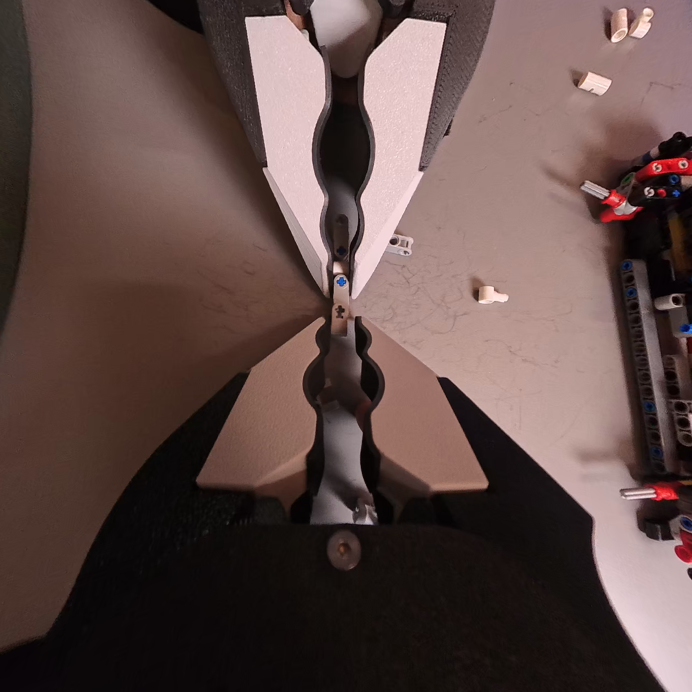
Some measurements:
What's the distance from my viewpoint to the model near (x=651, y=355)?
around 15.9 centimetres
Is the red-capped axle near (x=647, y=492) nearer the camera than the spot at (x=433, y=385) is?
no
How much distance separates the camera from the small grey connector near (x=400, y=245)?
around 16.3 centimetres
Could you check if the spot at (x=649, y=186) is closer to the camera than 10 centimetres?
no
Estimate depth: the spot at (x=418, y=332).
around 16.2 centimetres
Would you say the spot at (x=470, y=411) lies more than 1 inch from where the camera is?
yes
